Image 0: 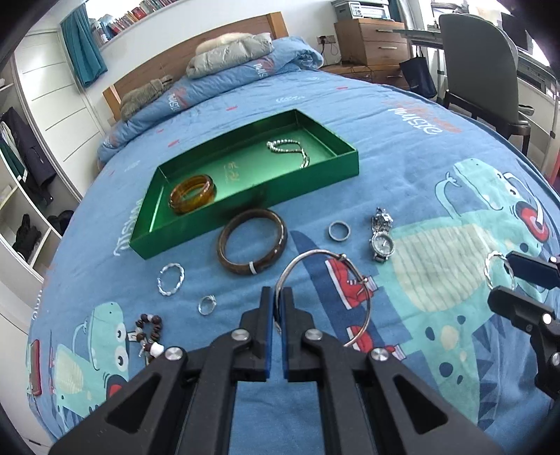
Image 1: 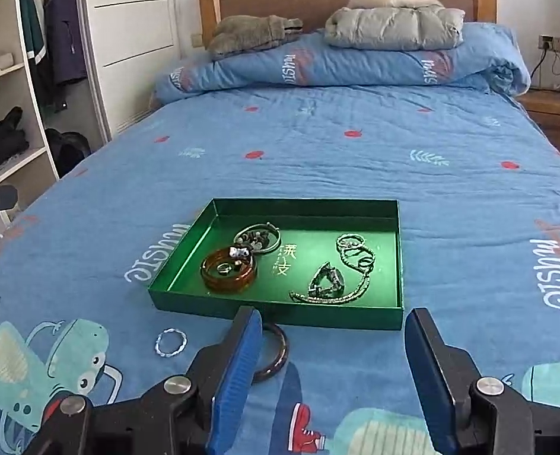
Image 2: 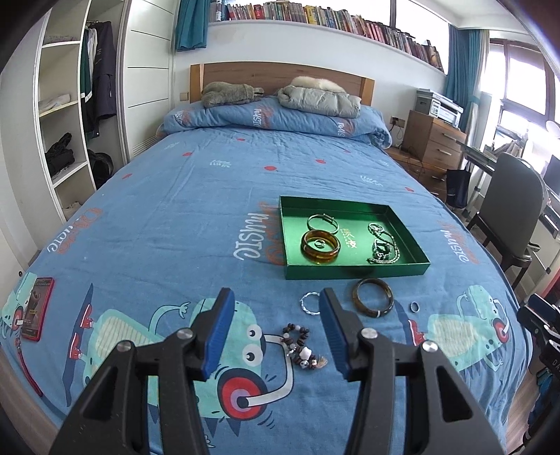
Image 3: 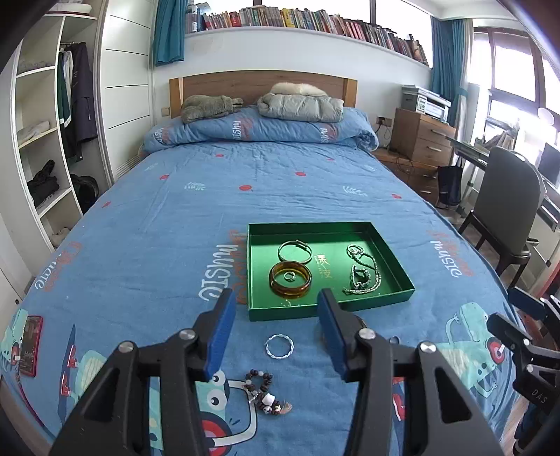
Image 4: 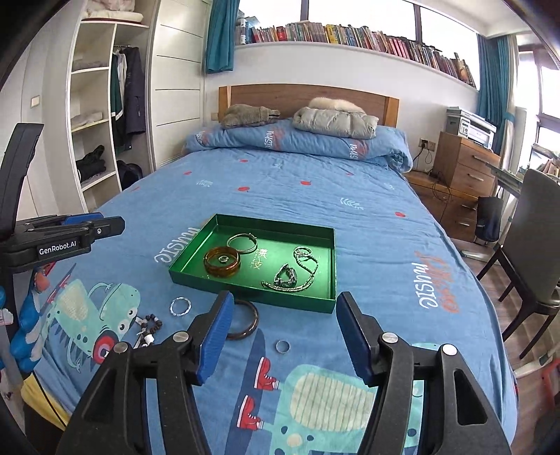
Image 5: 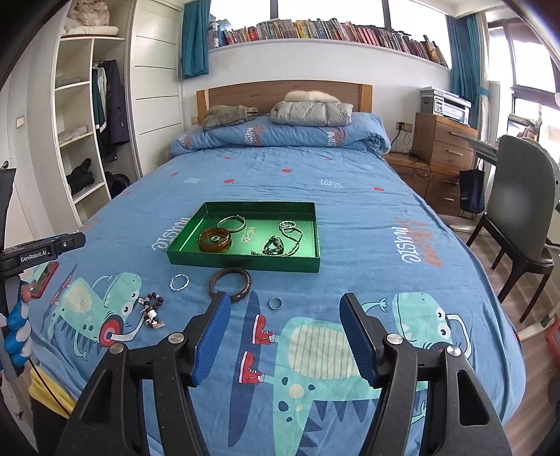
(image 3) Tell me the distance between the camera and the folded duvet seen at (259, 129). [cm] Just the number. 119.0
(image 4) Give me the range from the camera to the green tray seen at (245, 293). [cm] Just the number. 34.2
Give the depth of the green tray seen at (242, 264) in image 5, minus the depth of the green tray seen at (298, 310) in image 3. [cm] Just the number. 7.4
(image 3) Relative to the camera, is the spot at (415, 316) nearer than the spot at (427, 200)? yes
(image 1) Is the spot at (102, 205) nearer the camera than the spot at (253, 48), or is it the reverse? spot at (102, 205)
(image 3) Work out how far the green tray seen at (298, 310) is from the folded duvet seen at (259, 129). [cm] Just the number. 116.7
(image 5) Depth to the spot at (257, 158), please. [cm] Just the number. 109.2
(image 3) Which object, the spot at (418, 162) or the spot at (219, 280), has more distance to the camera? spot at (418, 162)
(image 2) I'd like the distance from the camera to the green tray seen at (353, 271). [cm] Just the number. 34.4
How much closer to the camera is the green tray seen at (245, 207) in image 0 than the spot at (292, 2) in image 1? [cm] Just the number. 138.9
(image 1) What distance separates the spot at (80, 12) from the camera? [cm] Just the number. 127.2
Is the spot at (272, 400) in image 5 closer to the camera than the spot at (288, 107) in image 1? yes
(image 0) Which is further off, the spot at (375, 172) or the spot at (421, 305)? spot at (375, 172)
